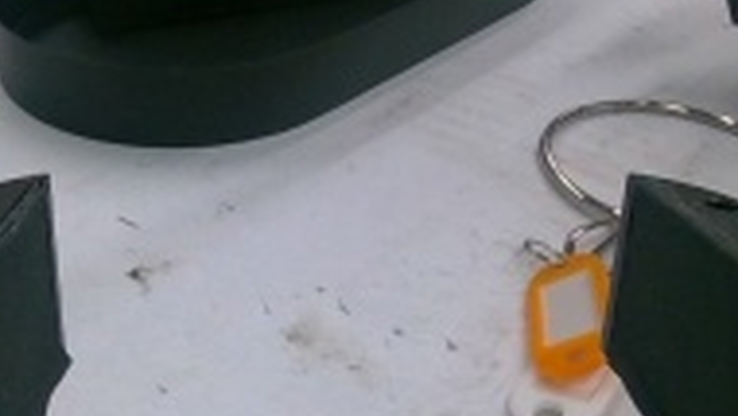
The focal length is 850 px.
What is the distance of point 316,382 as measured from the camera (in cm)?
20.9

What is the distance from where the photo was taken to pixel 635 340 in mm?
108

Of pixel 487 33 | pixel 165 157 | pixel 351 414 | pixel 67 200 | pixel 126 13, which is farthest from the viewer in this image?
pixel 487 33

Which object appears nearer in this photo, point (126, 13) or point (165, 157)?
point (165, 157)

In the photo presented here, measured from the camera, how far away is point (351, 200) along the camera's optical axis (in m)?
0.274

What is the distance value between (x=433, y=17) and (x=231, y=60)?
84 mm

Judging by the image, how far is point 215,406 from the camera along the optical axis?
0.656 ft

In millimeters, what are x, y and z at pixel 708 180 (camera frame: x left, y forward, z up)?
(-112, 299, 9)

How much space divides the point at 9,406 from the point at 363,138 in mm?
229

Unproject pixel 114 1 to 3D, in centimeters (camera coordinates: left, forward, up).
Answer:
(10.8, 34.7, 8.7)

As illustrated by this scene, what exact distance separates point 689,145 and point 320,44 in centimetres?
13.6

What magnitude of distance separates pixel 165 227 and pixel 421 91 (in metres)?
0.127

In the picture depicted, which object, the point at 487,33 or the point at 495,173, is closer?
the point at 495,173

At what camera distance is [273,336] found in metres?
0.221

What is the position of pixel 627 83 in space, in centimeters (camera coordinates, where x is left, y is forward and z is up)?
(-10.2, 35.4, 5.0)

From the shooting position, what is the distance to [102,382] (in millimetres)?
202

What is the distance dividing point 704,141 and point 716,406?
25.0 centimetres

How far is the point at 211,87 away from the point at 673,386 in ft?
0.684

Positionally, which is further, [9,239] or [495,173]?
[495,173]

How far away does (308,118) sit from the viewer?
30.9 centimetres

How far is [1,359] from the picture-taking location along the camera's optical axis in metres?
0.082

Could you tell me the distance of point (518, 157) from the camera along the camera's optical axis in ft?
0.991

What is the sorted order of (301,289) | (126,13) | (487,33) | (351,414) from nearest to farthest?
(351,414)
(301,289)
(126,13)
(487,33)
